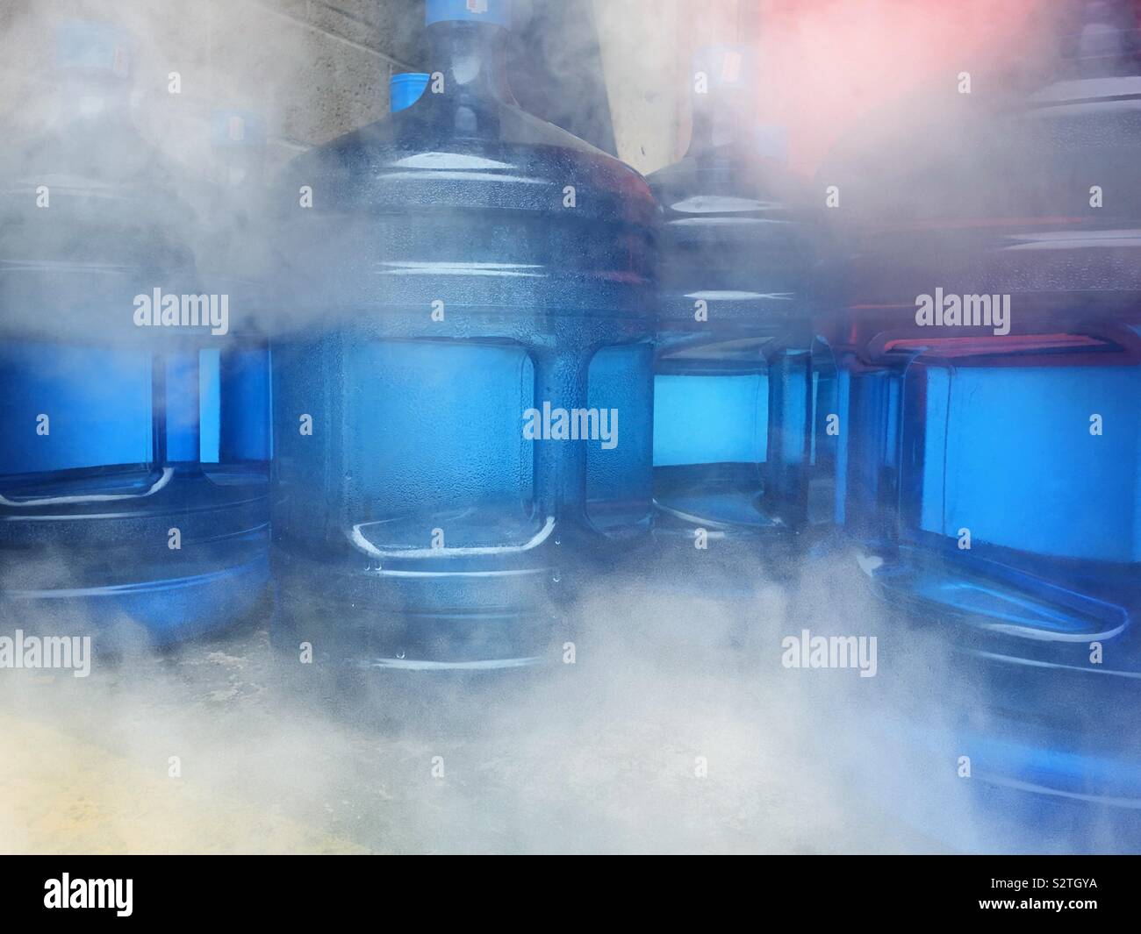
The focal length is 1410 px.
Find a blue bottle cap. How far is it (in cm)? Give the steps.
Pixel: (94, 48)
Opposite edges: (56, 39), (130, 57)
Apparent size = sqrt((130 - 56)^2 + (57 - 39)^2) = 76 px
Real size ≈ 5.5 cm
Depth = focal length * real size / apparent size = 1410 * 5.5 / 76 = 102.0 cm
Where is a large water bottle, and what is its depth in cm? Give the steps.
Pixel: (735, 326)
Opposite edges: (731, 46), (738, 542)
Apparent size = sqrt((738 - 731)^2 + (542 - 46)^2) = 496 px
Real size ≈ 41.2 cm
Depth = focal length * real size / apparent size = 1410 * 41.2 / 496 = 117.1 cm
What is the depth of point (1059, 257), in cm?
89.8
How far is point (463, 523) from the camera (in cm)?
101.1
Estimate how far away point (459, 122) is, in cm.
101.7
